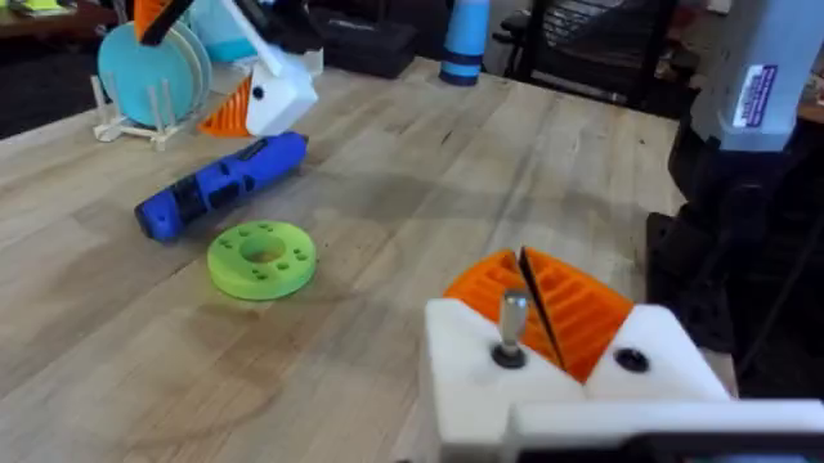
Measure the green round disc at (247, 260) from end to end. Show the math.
Physical size ≈ 8.7 cm
Edges: (207, 260), (316, 260)
Apparent size = 316 − 207 = 109 px
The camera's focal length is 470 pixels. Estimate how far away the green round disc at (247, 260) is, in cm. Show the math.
Depth = focal length × physical size / apparent size = 470 × 8.7 / 109 = 37.5 cm
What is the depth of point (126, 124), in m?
0.571
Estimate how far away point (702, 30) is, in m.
1.607
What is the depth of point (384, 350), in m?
0.354
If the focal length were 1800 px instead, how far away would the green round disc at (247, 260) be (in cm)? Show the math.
Depth = focal length × physical size / apparent size = 1800 × 8.7 / 109 = 143.7 cm
